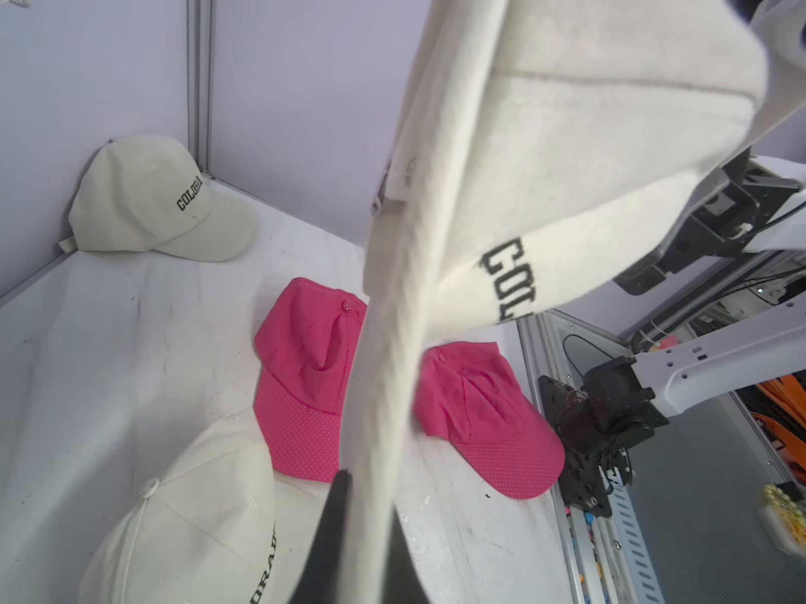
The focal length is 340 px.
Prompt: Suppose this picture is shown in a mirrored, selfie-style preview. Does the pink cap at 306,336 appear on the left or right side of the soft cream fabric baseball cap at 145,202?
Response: Left

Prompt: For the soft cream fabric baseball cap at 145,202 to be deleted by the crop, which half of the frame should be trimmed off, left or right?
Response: Left

